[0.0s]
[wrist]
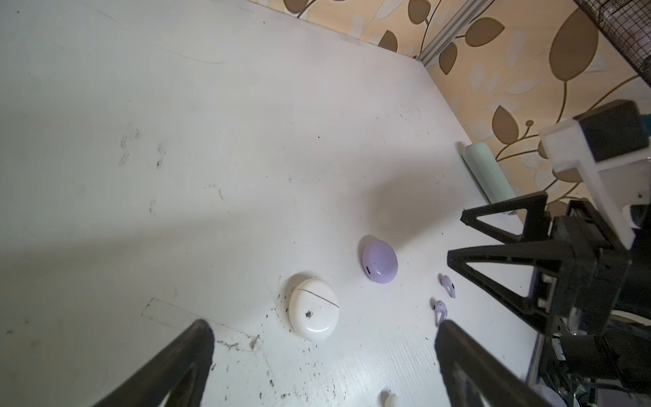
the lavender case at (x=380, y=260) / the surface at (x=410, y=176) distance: 20.1 centimetres.
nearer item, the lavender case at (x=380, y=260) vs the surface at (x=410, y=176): The lavender case at (x=380, y=260).
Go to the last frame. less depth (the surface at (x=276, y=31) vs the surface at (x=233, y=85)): The surface at (x=233, y=85).
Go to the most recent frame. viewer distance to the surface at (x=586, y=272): 14.8 centimetres.
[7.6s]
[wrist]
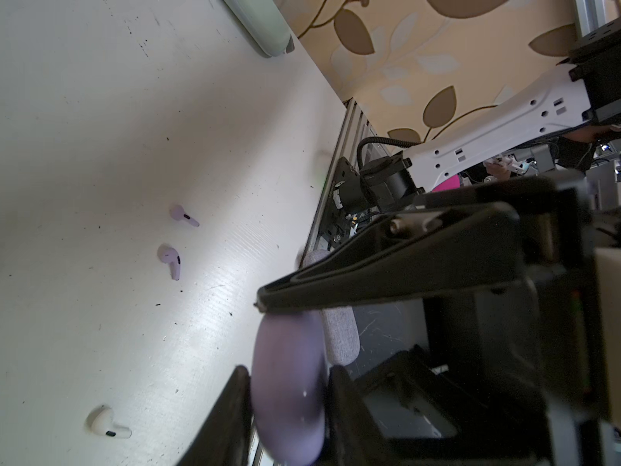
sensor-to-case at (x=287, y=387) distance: 7.3 centimetres.
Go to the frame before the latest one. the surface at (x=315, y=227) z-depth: 26.7 centimetres.
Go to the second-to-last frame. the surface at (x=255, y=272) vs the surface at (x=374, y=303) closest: The surface at (x=255, y=272).
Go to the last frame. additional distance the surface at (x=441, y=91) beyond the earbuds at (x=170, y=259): 37.4 centimetres.
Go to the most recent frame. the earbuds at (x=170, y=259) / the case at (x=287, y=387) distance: 23.9 centimetres.
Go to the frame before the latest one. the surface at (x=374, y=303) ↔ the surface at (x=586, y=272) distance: 17.8 centimetres.
